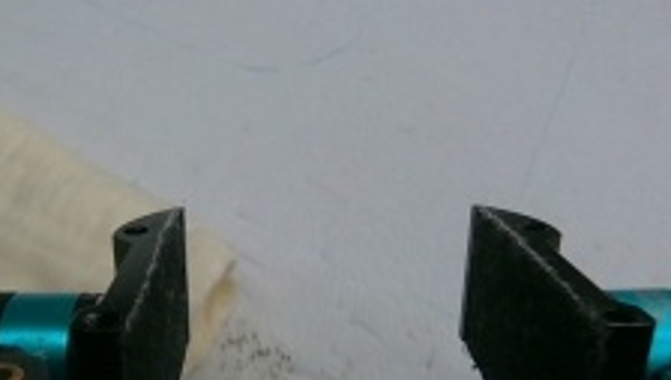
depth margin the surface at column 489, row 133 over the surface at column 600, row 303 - 140 millimeters
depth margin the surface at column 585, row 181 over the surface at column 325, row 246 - 36 millimeters
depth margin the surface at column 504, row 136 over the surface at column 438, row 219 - 29 millimeters
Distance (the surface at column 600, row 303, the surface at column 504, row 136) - 146 millimeters
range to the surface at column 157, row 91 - 201 millimeters
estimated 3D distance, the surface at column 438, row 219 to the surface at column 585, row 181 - 53 millimeters
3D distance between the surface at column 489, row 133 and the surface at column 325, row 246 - 74 millimeters
